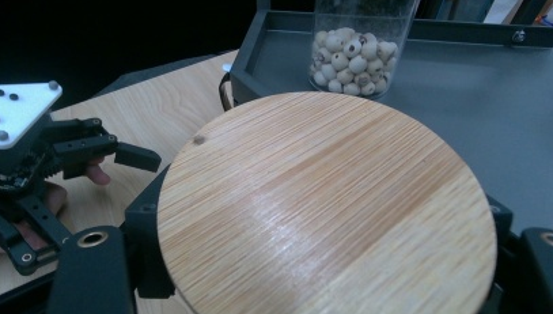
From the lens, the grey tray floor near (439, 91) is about 0.217 metres away.
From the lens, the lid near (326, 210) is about 0.067 metres away.
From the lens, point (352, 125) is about 0.086 metres away.
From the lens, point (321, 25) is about 0.185 metres away.
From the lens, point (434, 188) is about 0.071 metres away.
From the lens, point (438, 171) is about 0.074 metres away.
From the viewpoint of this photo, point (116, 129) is 0.374 metres away.
